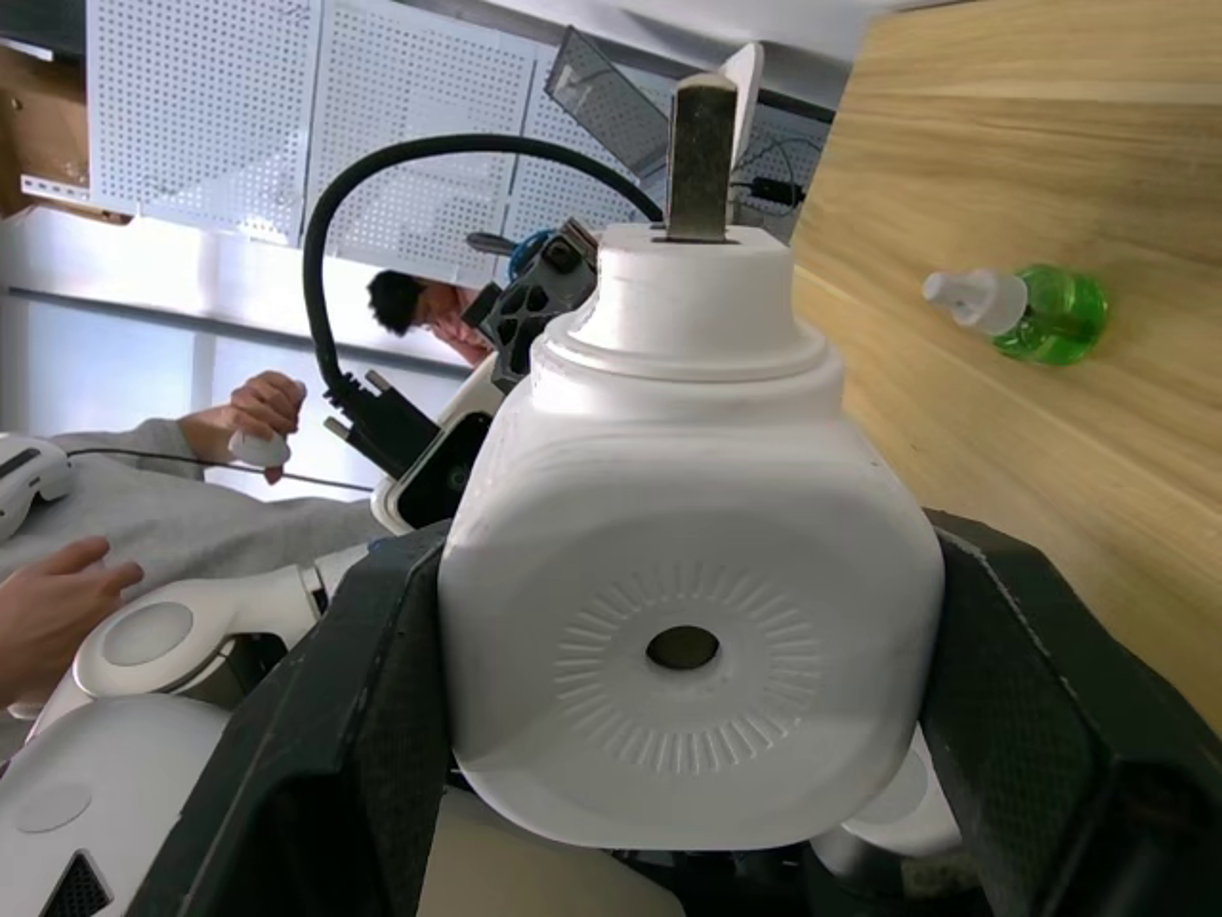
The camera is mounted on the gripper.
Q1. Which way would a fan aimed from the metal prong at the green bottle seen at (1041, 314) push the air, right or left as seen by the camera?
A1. Right.

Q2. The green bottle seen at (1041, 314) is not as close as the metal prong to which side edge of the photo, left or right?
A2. Left.

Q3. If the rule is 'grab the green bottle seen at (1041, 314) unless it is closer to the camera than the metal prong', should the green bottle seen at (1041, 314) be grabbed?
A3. Yes.

